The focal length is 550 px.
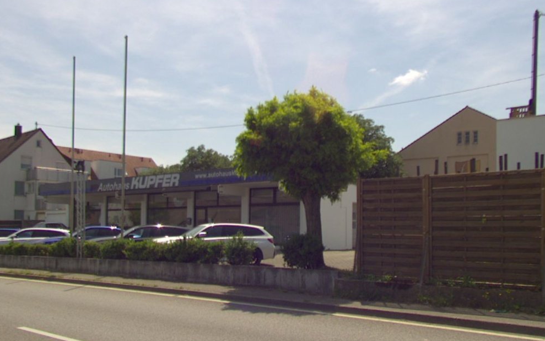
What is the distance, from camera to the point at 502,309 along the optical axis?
8441 millimetres

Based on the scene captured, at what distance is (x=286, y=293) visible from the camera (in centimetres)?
1099

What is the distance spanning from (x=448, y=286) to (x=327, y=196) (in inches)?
158

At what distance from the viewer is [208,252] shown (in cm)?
1346

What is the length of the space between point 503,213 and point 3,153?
56.5m

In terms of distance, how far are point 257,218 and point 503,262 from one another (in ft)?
67.2

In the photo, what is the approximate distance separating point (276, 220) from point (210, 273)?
15.2m

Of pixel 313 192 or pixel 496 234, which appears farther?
pixel 313 192

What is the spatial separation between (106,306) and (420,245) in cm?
586

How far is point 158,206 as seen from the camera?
3373 centimetres

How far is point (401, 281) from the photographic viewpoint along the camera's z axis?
9605 millimetres

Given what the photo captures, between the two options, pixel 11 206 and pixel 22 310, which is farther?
pixel 11 206

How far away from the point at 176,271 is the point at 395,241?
619 cm

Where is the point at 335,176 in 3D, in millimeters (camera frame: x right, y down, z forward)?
(1349, 129, 11904)

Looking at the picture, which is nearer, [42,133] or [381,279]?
[381,279]

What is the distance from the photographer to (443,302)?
893cm

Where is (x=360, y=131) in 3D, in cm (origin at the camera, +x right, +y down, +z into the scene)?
(192, -82, 1231)

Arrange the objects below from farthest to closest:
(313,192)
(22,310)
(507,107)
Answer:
(507,107) > (313,192) > (22,310)

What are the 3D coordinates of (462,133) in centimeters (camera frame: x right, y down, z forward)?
(1870, -342, 5589)

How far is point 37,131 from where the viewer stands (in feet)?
184

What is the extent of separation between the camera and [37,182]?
2090 inches

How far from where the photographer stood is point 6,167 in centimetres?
5323

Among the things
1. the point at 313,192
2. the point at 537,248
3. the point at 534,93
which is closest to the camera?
the point at 537,248
